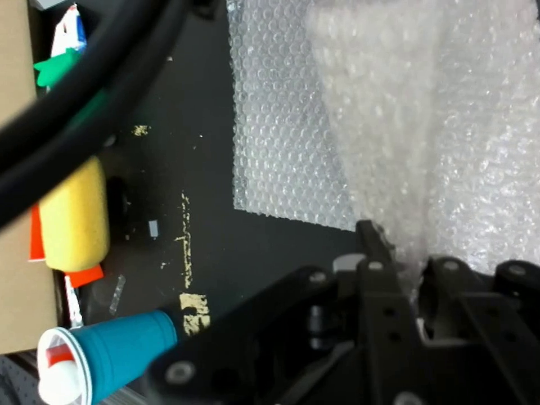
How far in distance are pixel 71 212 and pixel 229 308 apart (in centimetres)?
22.3

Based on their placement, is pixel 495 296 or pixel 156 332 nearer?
pixel 495 296

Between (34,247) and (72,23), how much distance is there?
1.032 feet

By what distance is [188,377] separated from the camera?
85mm

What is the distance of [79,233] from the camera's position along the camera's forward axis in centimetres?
51.2

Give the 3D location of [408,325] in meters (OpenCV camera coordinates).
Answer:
(0.031, 0.028, 0.091)

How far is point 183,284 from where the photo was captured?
50.0 centimetres

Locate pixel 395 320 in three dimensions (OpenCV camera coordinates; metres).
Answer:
(0.029, 0.027, 0.092)

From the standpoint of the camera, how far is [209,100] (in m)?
0.440

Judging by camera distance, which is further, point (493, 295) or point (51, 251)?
point (51, 251)

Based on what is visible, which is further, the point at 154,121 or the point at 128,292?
the point at 128,292

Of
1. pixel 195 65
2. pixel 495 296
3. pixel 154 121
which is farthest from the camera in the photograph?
pixel 154 121

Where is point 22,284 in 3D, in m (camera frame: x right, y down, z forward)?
(-0.358, 0.120, 0.635)

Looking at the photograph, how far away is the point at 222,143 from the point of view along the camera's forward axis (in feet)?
1.424

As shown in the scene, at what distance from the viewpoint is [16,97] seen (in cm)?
59.8

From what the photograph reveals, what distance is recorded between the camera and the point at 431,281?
0.389ft

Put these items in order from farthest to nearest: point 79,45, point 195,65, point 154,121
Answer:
point 79,45 → point 154,121 → point 195,65

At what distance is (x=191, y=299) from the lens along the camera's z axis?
49.2 centimetres

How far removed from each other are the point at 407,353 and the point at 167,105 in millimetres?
452

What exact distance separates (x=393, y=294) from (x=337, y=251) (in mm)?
256

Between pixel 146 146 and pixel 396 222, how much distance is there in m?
0.420

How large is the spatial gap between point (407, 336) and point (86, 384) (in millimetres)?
431

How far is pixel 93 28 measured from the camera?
56.4cm
